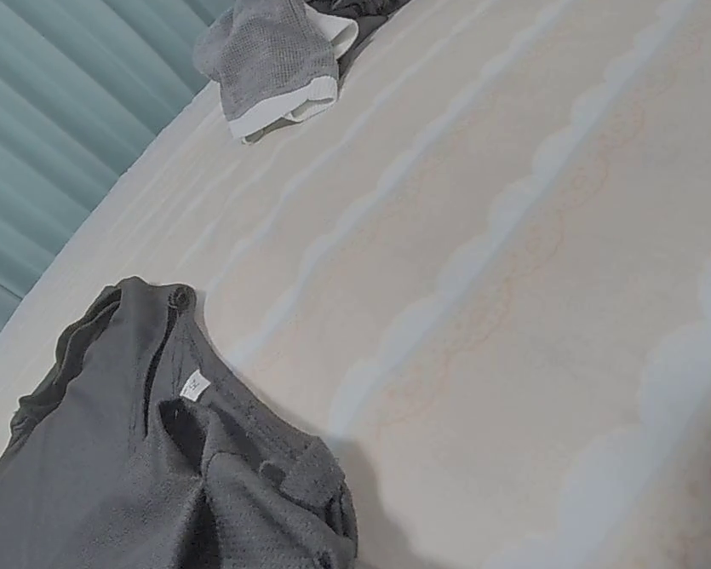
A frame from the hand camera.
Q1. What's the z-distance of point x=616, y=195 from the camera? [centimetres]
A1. 12.8

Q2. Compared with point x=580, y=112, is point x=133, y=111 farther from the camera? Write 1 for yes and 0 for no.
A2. 1

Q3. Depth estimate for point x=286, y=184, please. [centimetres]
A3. 28.9

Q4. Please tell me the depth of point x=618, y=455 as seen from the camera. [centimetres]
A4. 8.4

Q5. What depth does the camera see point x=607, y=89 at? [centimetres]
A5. 16.2

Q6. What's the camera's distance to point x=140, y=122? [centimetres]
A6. 137.3

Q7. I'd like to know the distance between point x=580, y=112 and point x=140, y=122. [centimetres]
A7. 153.5

